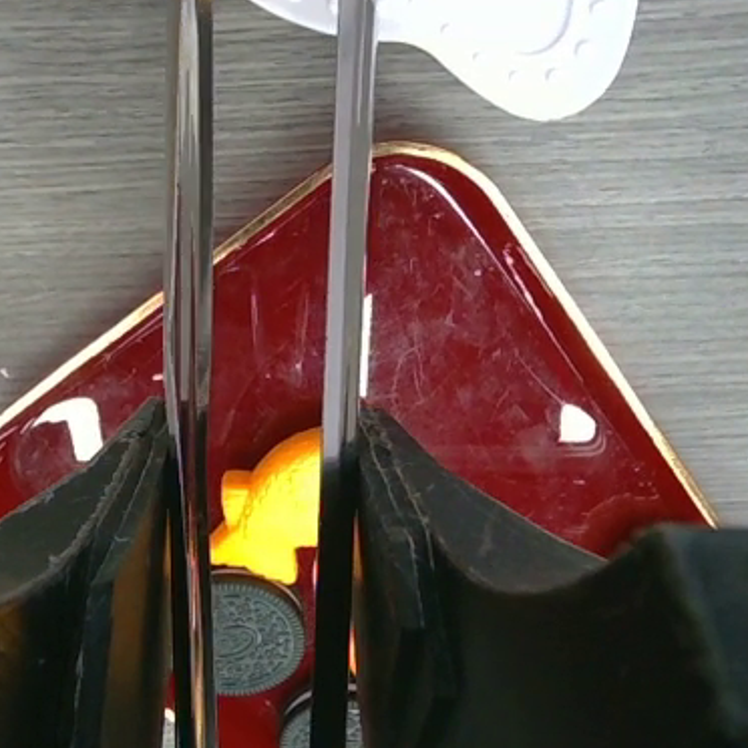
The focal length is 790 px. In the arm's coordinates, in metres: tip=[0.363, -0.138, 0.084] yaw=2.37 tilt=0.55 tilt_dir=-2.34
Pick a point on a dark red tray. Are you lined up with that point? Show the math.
Dark red tray: pixel (487, 362)
Spot straight below the gripper: (270, 317)
Gap right in the picture ≈ 0.060 m
Gap up in the picture ≈ -0.014 m
Picture right, in the arm's axes = (cos(yaw), sin(yaw)) = (cos(2.37), sin(2.37)) = (-0.717, 0.697)
Picture up, in the arm's axes = (-sin(yaw), cos(yaw)) = (-0.697, -0.717)
Move = gap right · picture right + gap up · picture up = 0.060 · (-0.717, 0.697) + (-0.014) · (-0.697, -0.717) = (-0.033, 0.052) m
New position = tip + move = (0.363, -0.138) + (-0.033, 0.052) = (0.330, -0.086) m
Distance to move = √((-0.033)² + 0.052²) = 0.062 m
Lined up (within 0.02 m)? 0.062 ≥ 0.02, so no
